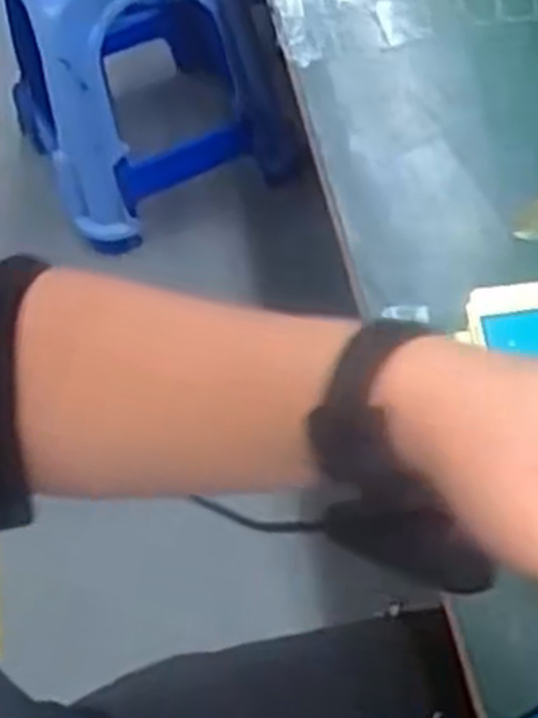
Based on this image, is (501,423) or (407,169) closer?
(501,423)

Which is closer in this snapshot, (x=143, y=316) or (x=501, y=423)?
(x=501, y=423)

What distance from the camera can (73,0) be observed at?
5.302 ft

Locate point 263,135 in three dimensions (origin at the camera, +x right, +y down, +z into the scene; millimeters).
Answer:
(-9, -380, 1859)

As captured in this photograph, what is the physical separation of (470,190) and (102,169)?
1.154 meters

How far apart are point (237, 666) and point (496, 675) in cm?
18.3

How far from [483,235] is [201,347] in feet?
1.083

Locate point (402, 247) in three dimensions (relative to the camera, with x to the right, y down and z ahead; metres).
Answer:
(0.092, -0.077, 0.750)

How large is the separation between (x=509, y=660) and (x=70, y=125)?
1375mm

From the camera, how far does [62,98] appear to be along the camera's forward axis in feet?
5.638

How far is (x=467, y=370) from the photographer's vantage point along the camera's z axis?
1.253 feet

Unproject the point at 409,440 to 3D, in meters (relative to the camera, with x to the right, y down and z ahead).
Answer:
(0.049, 0.028, 0.387)

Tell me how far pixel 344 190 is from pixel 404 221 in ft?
0.207

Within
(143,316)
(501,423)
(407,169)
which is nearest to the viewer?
(501,423)

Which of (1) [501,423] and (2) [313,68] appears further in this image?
(2) [313,68]

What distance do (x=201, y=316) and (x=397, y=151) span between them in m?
0.371

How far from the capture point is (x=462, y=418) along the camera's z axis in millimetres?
373

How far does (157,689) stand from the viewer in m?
0.641

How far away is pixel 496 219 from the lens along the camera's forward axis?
2.391 ft

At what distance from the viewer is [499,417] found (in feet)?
1.196

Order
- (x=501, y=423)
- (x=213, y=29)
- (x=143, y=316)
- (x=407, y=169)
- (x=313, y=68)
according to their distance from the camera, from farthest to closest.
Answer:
(x=213, y=29) > (x=313, y=68) > (x=407, y=169) > (x=143, y=316) > (x=501, y=423)

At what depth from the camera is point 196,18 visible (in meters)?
1.710

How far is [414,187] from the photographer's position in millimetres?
770
